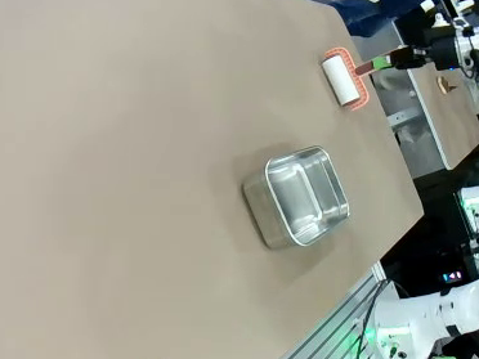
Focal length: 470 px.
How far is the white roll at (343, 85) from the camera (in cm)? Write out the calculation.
Actual span ≈ 10.3 cm
Endpoints: (330, 58), (351, 101)
Span in pixels = √((351 − 330)² + (101 − 58)²) = 48 px
Distance from the camera = focal length × actual span / span in pixels = 470 × 10.3 / 48 = 100.9 cm
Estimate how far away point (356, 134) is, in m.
0.982
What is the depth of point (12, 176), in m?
0.380
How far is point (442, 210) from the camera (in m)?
2.116
